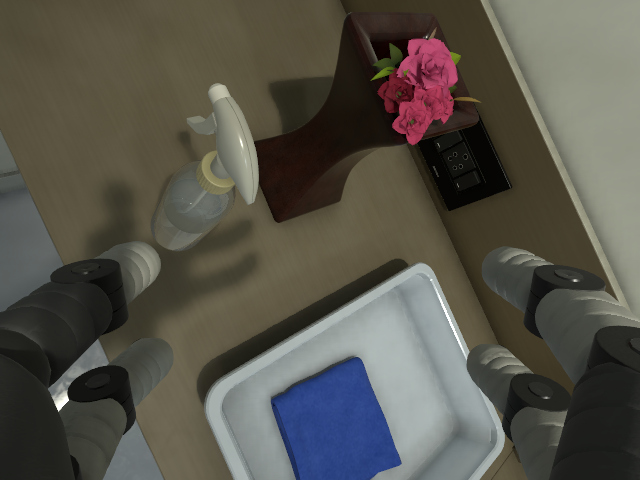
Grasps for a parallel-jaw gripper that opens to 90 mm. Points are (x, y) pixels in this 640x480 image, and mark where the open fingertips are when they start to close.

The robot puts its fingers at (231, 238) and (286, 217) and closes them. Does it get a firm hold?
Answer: No

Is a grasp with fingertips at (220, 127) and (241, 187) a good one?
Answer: No

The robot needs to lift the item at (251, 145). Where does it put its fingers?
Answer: [[188, 164], [259, 134]]

